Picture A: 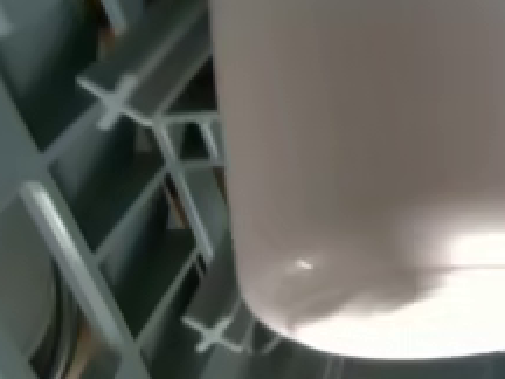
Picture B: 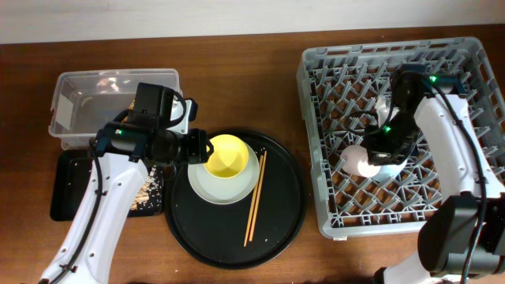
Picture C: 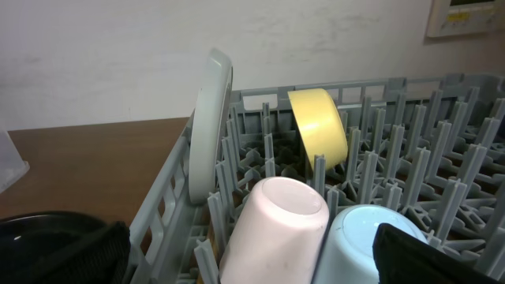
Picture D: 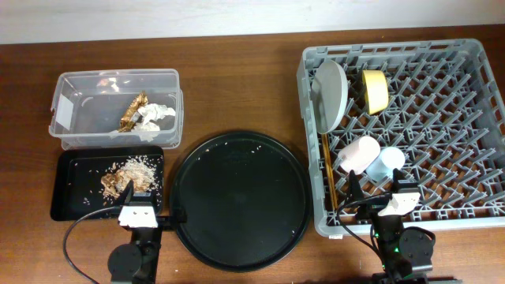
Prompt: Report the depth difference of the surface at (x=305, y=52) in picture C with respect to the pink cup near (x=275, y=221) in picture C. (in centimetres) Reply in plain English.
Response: Around 38.9 cm deeper.

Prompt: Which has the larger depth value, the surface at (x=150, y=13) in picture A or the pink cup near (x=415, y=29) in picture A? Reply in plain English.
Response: The surface at (x=150, y=13) in picture A is further away.

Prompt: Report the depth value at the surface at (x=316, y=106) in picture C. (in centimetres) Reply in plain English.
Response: It's 30.6 cm away.

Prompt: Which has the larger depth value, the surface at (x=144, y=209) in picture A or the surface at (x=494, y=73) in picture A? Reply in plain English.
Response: The surface at (x=144, y=209) in picture A is farther.

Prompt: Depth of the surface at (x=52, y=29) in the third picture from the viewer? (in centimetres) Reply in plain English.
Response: Close to 55.7 cm.

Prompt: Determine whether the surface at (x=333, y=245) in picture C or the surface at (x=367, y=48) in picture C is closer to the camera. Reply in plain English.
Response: The surface at (x=333, y=245) in picture C, by the look of it.

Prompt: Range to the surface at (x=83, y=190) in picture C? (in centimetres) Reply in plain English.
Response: 42.2 cm, roughly.

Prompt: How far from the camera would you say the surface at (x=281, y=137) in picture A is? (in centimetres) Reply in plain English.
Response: Its depth is about 10.6 cm.

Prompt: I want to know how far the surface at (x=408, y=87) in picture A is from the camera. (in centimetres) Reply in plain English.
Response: Estimated at 9.7 cm.

